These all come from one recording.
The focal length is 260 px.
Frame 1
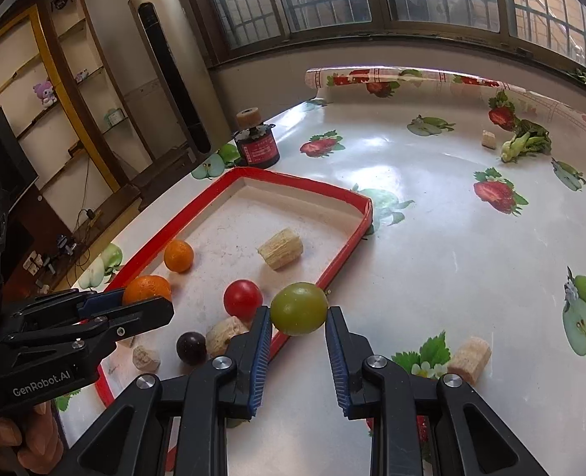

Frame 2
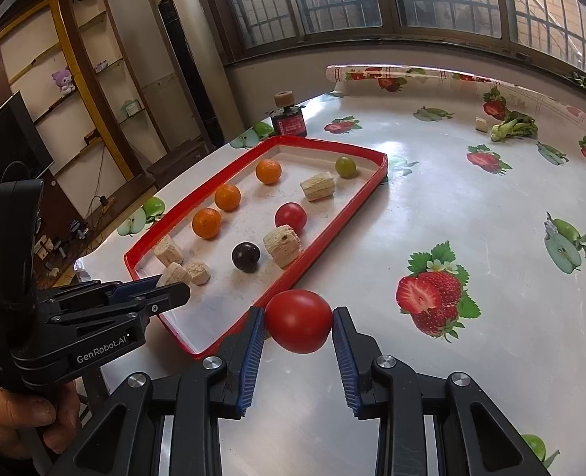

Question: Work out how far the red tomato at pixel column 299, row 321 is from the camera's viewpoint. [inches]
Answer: 4.3 inches

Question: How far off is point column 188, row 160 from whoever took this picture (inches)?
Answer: 57.8 inches

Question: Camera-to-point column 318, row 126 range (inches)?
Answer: 18.6 inches

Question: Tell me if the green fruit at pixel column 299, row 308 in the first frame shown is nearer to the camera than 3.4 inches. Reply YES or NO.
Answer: NO

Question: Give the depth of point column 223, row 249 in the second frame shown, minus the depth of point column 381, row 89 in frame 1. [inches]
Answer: -7.1 inches

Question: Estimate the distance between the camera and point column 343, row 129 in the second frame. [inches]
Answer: 17.1 inches

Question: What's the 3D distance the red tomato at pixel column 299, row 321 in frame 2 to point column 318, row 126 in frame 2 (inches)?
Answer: 17.7 inches

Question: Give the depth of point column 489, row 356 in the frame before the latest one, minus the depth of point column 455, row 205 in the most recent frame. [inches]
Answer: -4.9 inches

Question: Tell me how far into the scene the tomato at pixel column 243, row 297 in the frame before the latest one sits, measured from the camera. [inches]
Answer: 7.6 inches

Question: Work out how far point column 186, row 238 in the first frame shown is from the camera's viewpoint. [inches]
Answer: 12.1 inches

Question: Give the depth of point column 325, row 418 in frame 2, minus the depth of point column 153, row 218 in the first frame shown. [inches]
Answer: -8.1 inches

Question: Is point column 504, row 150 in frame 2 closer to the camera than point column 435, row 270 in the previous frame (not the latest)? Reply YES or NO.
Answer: NO

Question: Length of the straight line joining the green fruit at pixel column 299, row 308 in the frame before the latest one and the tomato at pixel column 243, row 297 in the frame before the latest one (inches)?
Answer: 3.6 inches

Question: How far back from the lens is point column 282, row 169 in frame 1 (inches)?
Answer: 14.5 inches

